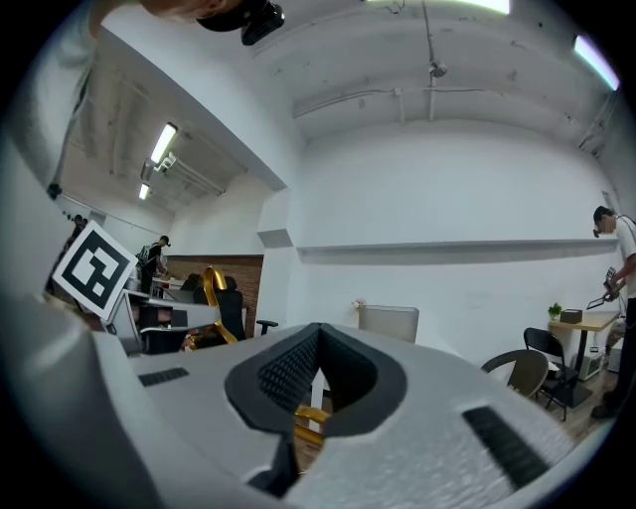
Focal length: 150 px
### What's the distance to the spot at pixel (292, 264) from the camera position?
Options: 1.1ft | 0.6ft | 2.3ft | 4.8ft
4.8ft

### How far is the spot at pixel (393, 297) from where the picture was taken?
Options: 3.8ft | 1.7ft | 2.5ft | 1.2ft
3.8ft

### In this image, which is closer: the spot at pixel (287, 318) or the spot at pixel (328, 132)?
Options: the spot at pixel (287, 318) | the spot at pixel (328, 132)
the spot at pixel (287, 318)

